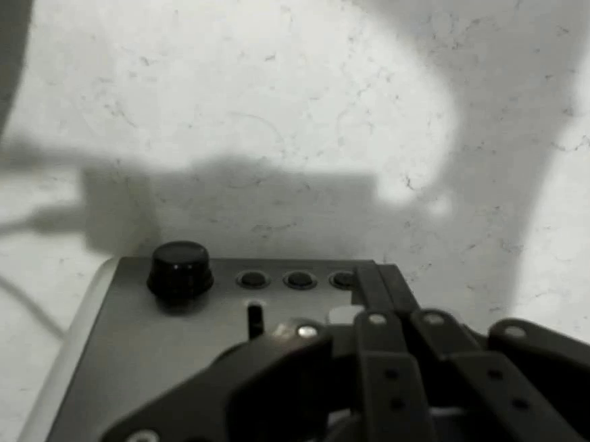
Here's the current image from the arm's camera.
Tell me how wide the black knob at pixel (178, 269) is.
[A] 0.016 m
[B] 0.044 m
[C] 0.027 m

C

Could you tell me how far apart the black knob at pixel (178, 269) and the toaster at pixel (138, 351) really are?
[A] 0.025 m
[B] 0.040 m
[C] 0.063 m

B

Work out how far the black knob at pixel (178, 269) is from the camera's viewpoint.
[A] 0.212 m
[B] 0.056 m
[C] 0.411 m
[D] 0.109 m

A

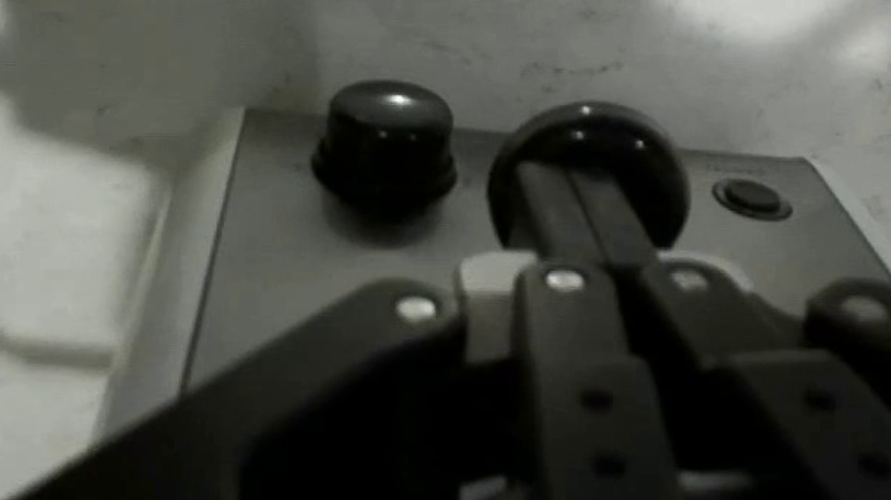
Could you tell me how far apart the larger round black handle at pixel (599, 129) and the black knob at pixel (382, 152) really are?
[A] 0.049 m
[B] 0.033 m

A

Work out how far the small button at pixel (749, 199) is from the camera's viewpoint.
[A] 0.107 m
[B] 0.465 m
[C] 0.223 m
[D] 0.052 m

C

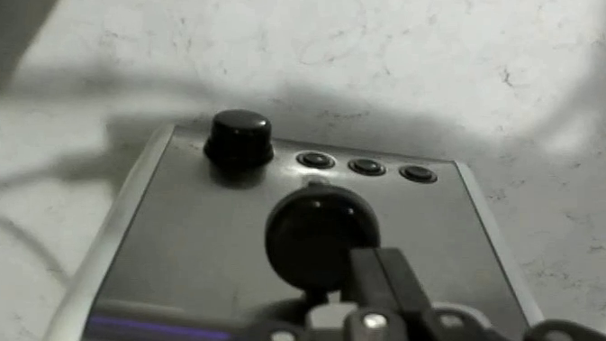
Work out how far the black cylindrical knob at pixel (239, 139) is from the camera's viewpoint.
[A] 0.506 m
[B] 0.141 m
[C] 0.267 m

C

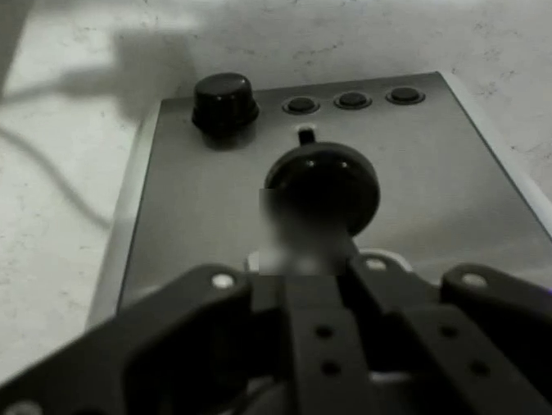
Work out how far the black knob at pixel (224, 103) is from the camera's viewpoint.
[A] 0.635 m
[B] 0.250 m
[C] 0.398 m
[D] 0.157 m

B

